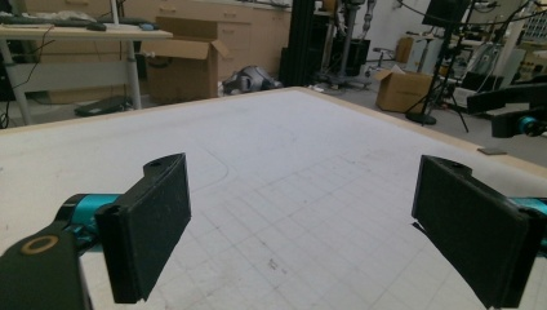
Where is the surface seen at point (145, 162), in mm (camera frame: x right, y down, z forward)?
(-142, 8, 309)

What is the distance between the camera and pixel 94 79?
171.8cm

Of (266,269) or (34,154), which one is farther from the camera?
(34,154)

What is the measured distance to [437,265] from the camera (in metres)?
0.215

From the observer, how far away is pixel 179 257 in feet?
0.652

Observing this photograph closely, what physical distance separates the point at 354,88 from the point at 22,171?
3.473 m

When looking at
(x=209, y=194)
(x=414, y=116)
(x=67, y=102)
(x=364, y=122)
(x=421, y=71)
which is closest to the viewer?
(x=209, y=194)

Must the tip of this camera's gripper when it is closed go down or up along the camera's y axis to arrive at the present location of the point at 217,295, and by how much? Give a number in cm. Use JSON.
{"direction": "down", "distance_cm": 8.1}

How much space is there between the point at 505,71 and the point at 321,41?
6.599ft

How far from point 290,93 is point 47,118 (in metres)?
2.028

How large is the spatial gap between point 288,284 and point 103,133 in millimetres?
310

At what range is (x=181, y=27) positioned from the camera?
231.7cm

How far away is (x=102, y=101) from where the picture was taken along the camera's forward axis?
2149 millimetres

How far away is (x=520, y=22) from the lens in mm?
2706

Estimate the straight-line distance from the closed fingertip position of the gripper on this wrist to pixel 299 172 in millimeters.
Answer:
209

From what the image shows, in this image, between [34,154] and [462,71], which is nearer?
[34,154]

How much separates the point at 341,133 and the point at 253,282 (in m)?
0.301

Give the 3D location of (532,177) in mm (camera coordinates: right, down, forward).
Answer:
(340, 30, 366)

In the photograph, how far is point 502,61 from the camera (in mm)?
2836

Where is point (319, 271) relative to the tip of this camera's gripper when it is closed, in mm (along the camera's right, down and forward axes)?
(23, 76, 86)

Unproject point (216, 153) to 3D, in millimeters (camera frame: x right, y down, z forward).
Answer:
(-70, -2, 342)

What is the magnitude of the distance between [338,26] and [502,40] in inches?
67.79

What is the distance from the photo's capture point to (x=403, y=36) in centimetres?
409.0

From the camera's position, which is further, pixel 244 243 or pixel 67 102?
pixel 67 102

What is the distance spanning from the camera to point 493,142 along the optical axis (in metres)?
2.256

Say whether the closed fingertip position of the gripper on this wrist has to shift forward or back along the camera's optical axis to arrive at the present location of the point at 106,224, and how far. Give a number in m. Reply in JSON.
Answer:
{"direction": "back", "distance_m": 0.053}

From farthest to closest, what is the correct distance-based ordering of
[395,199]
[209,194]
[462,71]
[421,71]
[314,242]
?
1. [421,71]
2. [462,71]
3. [395,199]
4. [209,194]
5. [314,242]
